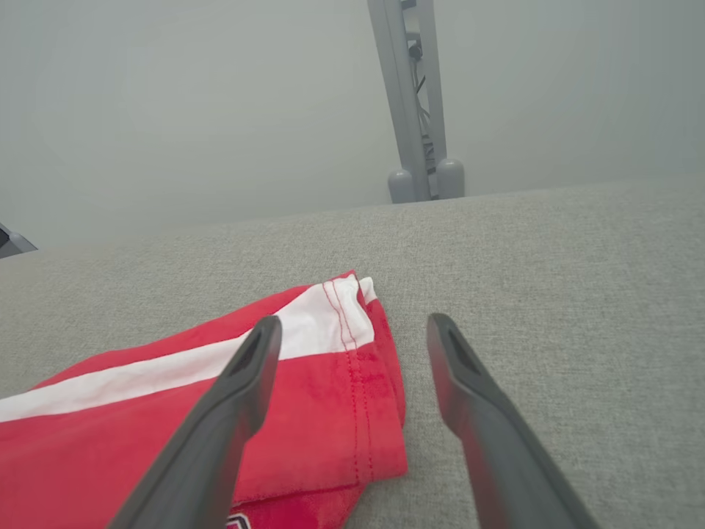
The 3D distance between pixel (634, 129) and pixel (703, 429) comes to 46.5 cm.
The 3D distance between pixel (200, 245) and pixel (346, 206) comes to 33.4 cm.
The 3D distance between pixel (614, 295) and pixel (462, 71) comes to 37.9 cm.
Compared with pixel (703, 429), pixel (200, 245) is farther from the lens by 20.2 cm.
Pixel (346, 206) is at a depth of 62.1 cm.
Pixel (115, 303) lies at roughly 27.6 cm from the camera.
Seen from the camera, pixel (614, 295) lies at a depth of 17.1 cm.
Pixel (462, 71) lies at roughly 45.7 cm from the camera.
